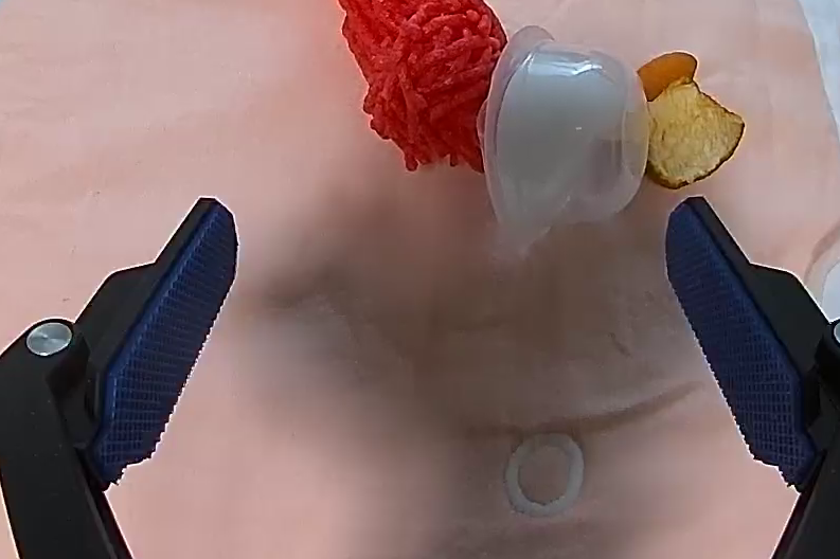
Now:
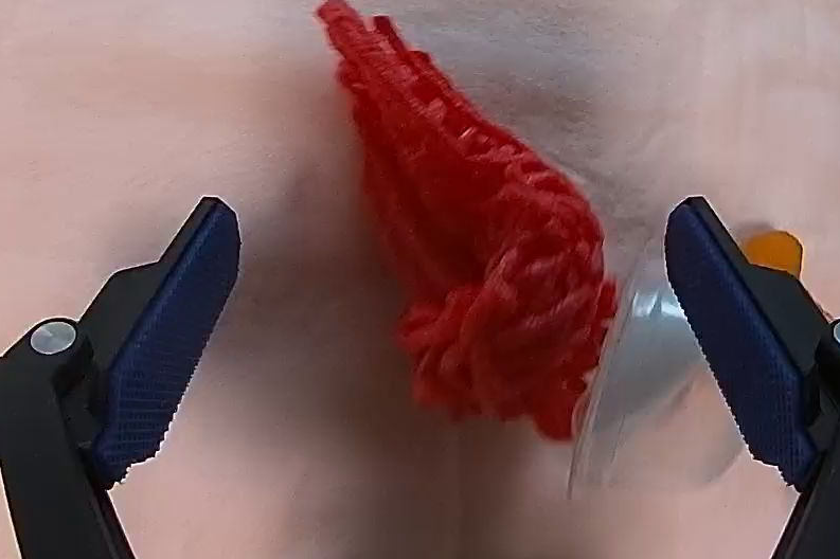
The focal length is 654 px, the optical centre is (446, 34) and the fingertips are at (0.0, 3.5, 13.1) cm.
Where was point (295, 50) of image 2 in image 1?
out of view
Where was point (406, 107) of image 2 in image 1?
out of view
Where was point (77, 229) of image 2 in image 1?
[143, 85]
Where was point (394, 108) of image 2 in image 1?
out of view
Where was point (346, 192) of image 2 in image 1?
[333, 41]
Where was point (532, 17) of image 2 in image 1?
out of view
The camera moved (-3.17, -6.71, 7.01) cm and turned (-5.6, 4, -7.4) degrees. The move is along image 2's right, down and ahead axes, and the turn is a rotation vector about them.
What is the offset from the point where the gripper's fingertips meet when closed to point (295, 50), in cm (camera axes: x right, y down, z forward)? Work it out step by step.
In image 1: out of view, so can't triangulate
Depth ≈ 17.7 cm
Right of the camera = (x - centre x) × depth / focal length = (295 - 446) × 17.7 / 654 = -4.1 cm
Down from the camera = (y - centre y) × depth / focal length = (50 - 34) × 17.7 / 654 = 0.4 cm
From the fingertips = (right, down, depth) - fingertips = (-4.1, 0.4, 17.7) - (0.0, 3.5, 13.1) = (-4.1, -3.1, 4.6) cm
Is that point where the fingertips would close? no
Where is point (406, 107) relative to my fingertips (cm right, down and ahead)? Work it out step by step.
In image 1: out of view, so can't triangulate
Depth ≈ 13.7 cm
Right of the camera = (x - centre x) × depth / focal length = (406 - 446) × 13.7 / 654 = -0.8 cm
Down from the camera = (y - centre y) × depth / focal length = (107 - 34) × 13.7 / 654 = 1.5 cm
From the fingertips = (right, down, depth) - fingertips = (-0.8, 1.5, 13.7) - (0.0, 3.5, 13.1) = (-0.8, -2.0, 0.6) cm
Is that point where the fingertips would close? maybe
